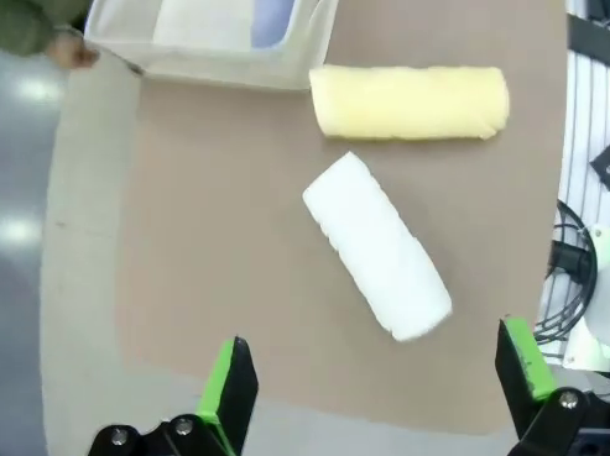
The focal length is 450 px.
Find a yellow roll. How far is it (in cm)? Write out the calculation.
Location: (369, 103)
Edges: (313, 102), (507, 103)
Size in the image = sqrt((507 - 313)^2 + (103 - 102)^2) = 194 px
Real size: about 21.9 cm
Depth = focal length * real size / size in the image = 450 * 21.9 / 194 = 50.8 cm
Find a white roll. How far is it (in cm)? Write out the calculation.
Location: (394, 272)
Edges: (328, 168), (429, 331)
Size in the image = sqrt((429 - 328)^2 + (331 - 168)^2) = 192 px
Real size: about 21.2 cm
Depth = focal length * real size / size in the image = 450 * 21.2 / 192 = 49.7 cm
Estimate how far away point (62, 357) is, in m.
1.668
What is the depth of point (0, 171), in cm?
175.7
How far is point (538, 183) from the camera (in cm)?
52.1
